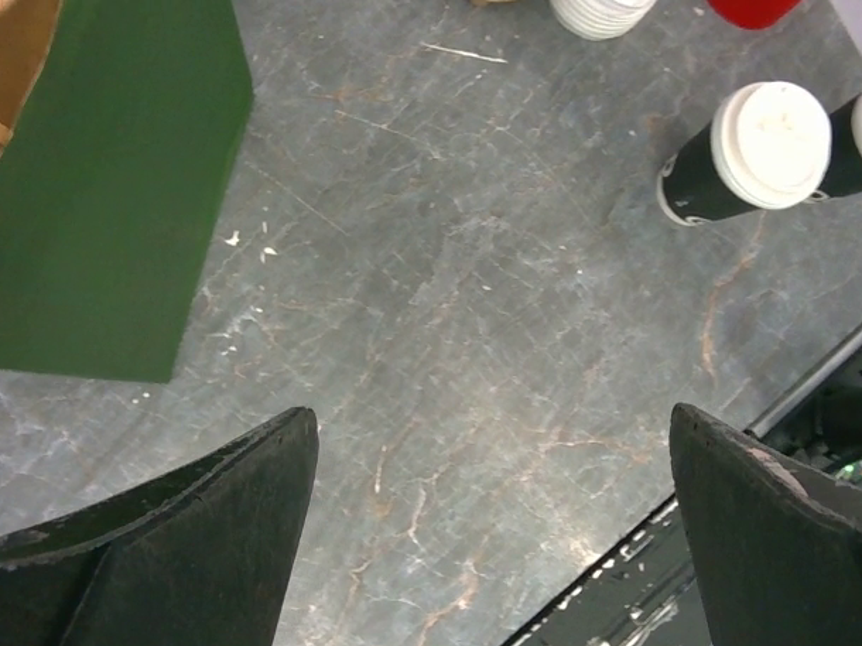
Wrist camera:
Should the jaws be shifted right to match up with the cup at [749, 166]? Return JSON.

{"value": true}

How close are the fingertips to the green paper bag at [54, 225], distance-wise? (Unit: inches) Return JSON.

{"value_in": 6.1}

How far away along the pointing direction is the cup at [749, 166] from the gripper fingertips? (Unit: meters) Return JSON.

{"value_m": 0.272}

